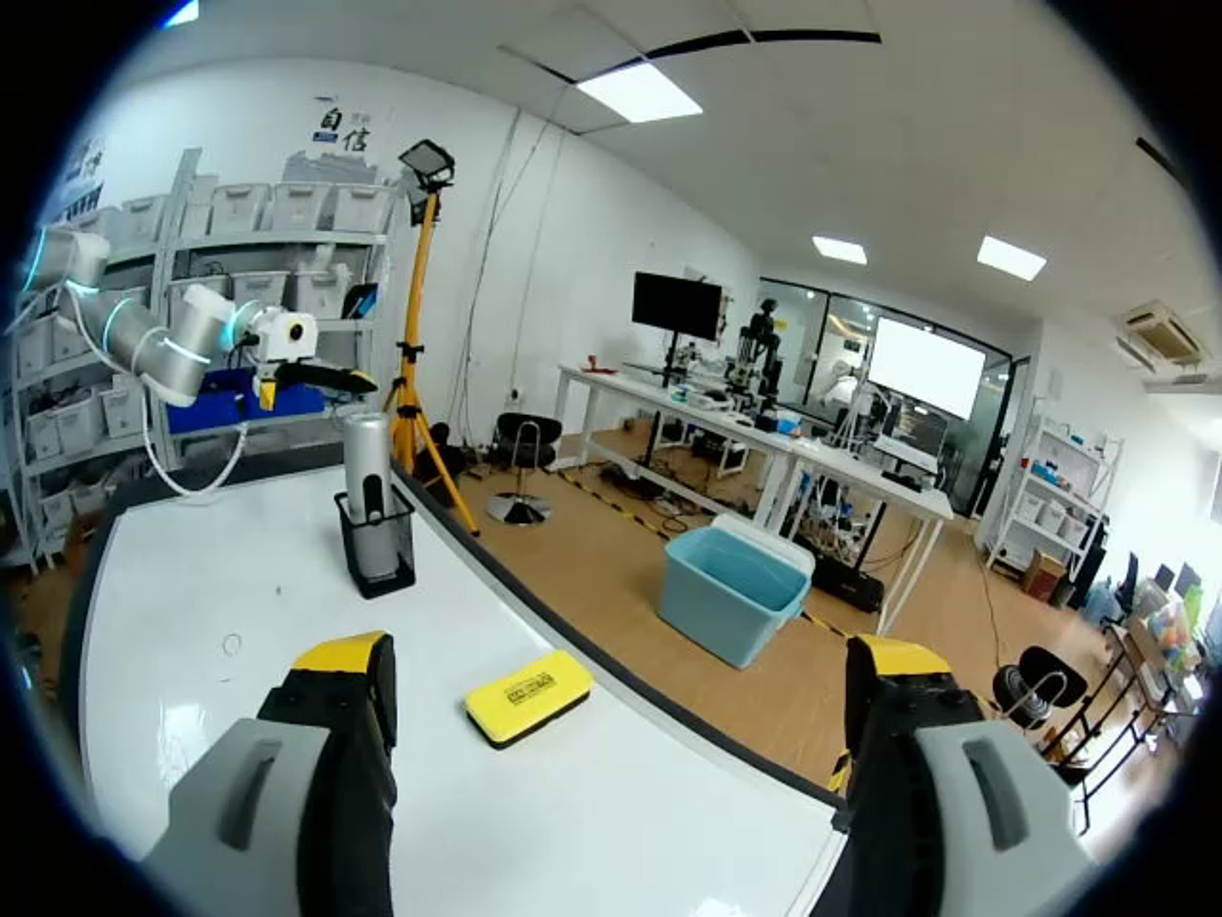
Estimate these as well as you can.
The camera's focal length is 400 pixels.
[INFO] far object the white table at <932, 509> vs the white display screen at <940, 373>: The white display screen.
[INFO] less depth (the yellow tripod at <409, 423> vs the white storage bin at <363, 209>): The white storage bin.
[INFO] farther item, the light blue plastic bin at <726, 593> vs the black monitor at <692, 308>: The black monitor.
